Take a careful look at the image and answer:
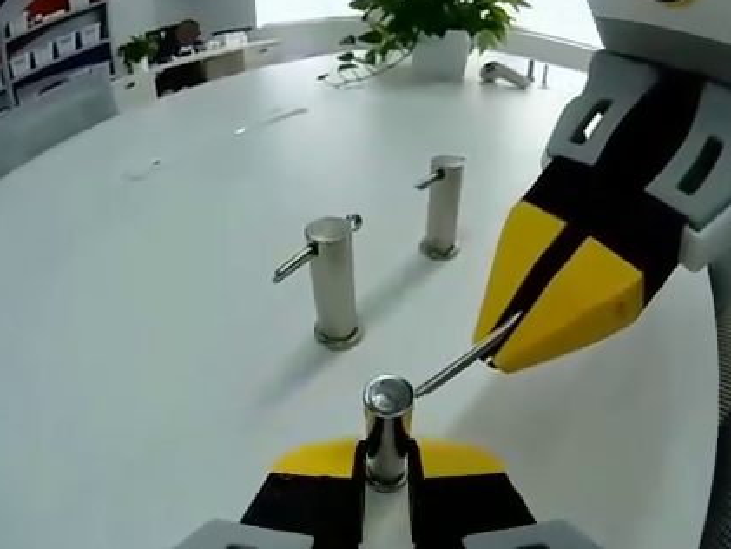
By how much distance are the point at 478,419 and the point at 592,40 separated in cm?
251.2

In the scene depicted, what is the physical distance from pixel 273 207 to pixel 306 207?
1.14 inches

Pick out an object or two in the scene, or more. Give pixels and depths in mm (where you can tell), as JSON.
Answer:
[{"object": "thin cotter pin", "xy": [459, 365]}, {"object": "short metal pin", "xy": [388, 419], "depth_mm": 92}]

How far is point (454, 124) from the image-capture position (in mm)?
476

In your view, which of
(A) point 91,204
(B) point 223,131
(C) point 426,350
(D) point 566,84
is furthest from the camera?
(D) point 566,84

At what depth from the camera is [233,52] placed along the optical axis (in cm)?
264.7

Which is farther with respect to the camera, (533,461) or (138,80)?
(138,80)

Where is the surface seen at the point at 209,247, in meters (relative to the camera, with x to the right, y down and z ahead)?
(-0.117, -0.020, 0.256)

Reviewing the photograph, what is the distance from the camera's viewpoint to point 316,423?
151mm

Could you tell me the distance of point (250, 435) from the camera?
14.6 cm

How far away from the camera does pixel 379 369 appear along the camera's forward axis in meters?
0.17

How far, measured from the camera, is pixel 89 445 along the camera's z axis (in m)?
0.13

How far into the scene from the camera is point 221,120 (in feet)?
1.76

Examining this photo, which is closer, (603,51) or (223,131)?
(603,51)

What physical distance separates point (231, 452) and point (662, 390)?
22.4 cm

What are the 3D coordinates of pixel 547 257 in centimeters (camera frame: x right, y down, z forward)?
(5.3, -0.5, 9.8)

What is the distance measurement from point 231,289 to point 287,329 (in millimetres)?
53

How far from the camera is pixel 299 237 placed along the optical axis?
26.1 cm
